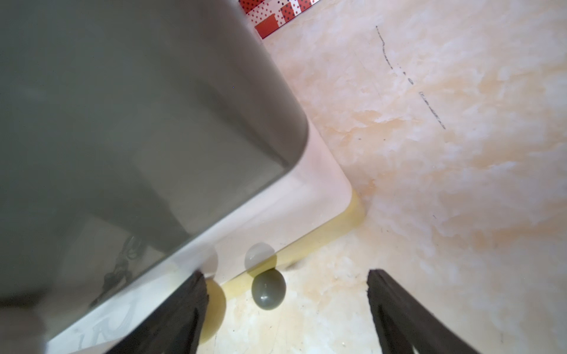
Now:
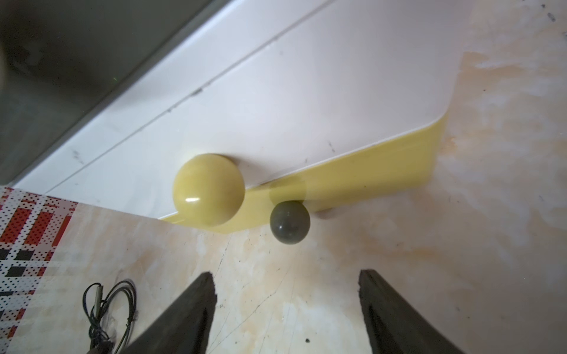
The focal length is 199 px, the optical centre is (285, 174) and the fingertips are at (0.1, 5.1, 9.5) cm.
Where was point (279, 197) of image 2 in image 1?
[256, 272]
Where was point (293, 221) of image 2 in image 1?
[271, 291]
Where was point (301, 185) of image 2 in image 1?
[273, 260]
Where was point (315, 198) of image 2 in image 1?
[285, 261]
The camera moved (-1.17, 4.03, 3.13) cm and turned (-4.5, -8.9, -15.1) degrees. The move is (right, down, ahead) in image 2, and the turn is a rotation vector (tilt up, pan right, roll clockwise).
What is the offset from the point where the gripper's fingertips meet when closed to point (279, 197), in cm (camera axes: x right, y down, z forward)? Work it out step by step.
Same point in image 1: (256, 272)
Lens distortion: small, but non-square pixels can throw off triangulation
Depth by eye ≈ 13.3 cm
Right of the camera = (x − centre x) × depth ÷ focal length = (279 − 285) × 13.3 ÷ 199 = -0.4 cm
Down from the camera = (y − centre y) × depth ÷ focal length = (197 − 174) × 13.3 ÷ 199 = 1.5 cm
Offset = (right, down, depth) − fingertips = (-0.4, 1.5, 13.3) − (0.1, 5.1, 9.5) = (-0.5, -3.6, 3.8) cm
Between the fingers? no
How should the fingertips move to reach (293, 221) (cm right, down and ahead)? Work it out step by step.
Same point in image 1: (271, 291)
Lens distortion: small, but non-square pixels can throw off triangulation
Depth by eye ≈ 12.9 cm
Right of the camera = (x − centre x) × depth ÷ focal length = (293 − 285) × 12.9 ÷ 199 = 0.5 cm
Down from the camera = (y − centre y) × depth ÷ focal length = (221 − 174) × 12.9 ÷ 199 = 3.0 cm
Offset = (right, down, depth) − fingertips = (0.5, 3.0, 12.9) − (0.1, 5.1, 9.5) = (0.4, -2.1, 3.4) cm
Between the fingers? no
